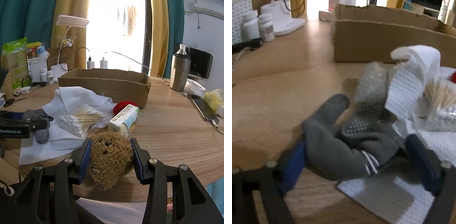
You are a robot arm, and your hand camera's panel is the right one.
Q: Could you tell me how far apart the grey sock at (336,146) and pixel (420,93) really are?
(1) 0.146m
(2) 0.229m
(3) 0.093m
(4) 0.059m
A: (3)
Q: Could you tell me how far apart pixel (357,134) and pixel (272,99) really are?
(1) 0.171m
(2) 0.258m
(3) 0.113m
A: (3)
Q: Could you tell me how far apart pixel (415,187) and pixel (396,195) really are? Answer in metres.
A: 0.018m
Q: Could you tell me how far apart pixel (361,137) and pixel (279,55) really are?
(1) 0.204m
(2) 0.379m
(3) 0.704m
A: (1)
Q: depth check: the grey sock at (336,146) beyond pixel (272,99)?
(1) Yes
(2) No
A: (2)
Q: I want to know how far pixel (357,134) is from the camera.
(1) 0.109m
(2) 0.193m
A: (1)
